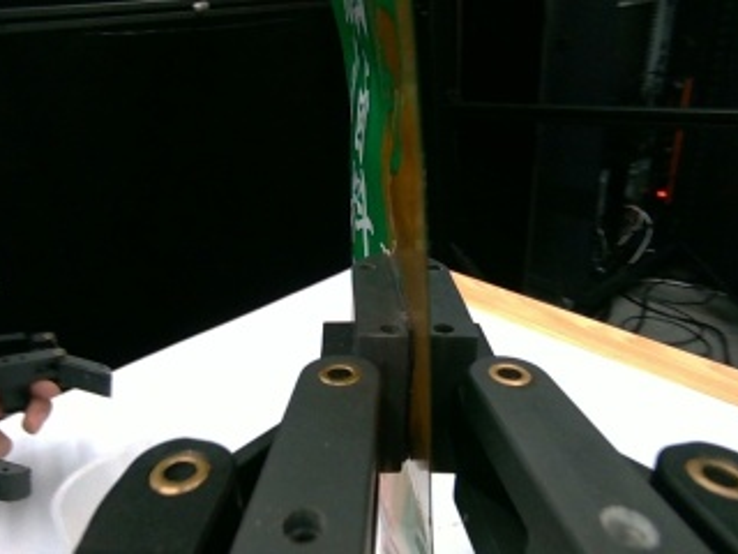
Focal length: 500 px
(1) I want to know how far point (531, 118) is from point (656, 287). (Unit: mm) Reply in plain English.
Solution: As the crow flies, point (531, 118) to point (656, 287) is 973mm.
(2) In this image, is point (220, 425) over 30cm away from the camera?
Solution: Yes.
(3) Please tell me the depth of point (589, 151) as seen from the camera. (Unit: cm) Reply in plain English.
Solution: From the lens, point (589, 151) is about 144.2cm away.
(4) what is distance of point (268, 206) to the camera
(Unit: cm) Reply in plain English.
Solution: From the lens, point (268, 206) is about 128.0cm away.
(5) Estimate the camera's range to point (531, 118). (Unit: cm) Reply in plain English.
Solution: The distance from the camera to point (531, 118) is 121.4cm.
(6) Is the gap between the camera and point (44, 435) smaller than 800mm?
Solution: Yes.
